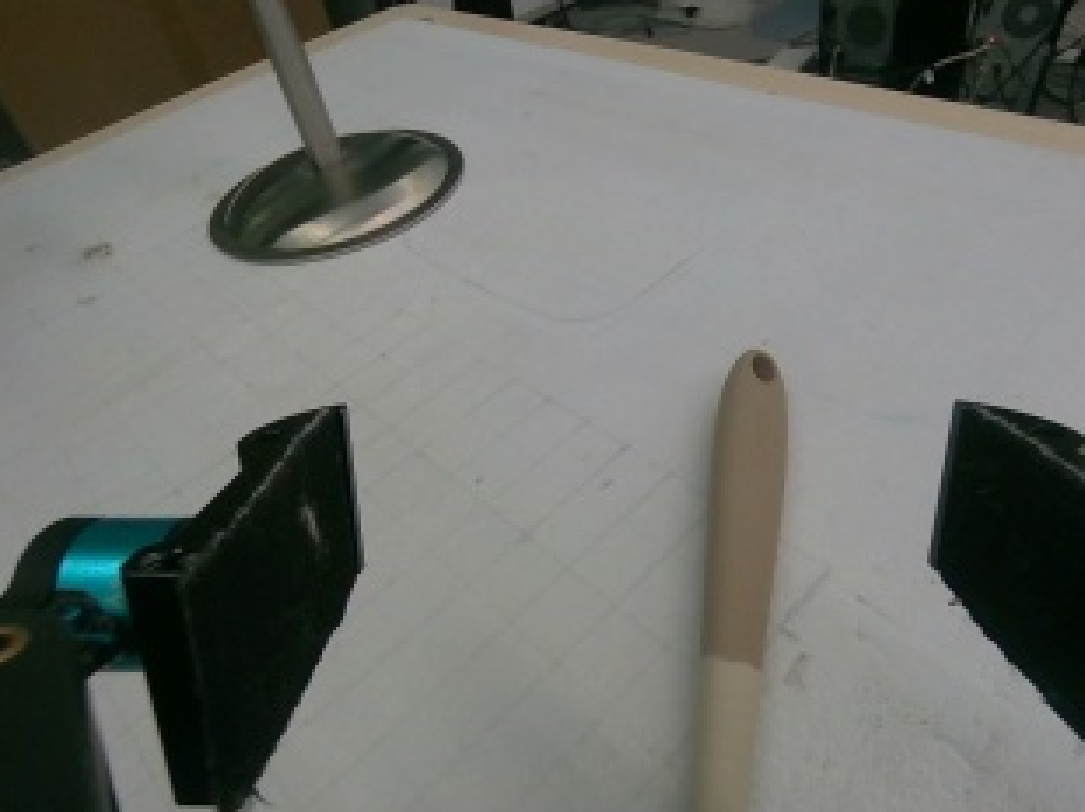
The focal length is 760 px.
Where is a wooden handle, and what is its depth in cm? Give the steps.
Pixel: (750, 456)
Opposite edges: (706, 593), (769, 598)
Apparent size = √((769 - 706)² + (598 - 593)²) = 63 px
True size ≈ 1.7 cm
Distance from the camera = focal length · true size / apparent size = 760 · 1.7 / 63 = 20.5 cm
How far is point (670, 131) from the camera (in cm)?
42.7
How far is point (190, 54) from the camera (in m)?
1.76
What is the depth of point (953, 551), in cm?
9.5
